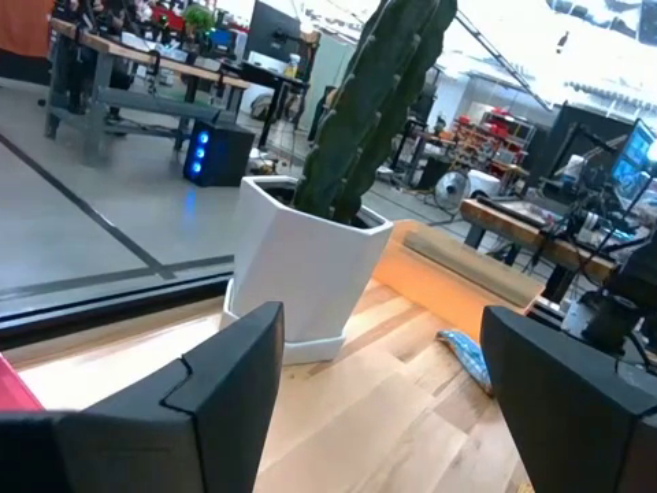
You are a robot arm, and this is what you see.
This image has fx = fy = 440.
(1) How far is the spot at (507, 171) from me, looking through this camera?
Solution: 419.5 cm
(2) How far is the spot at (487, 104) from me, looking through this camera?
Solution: 496.0 cm
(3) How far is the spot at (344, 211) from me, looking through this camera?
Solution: 39.3 cm
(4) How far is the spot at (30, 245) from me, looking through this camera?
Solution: 200.7 cm
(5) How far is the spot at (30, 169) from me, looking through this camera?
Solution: 276.0 cm
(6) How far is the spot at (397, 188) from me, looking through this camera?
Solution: 489.4 cm
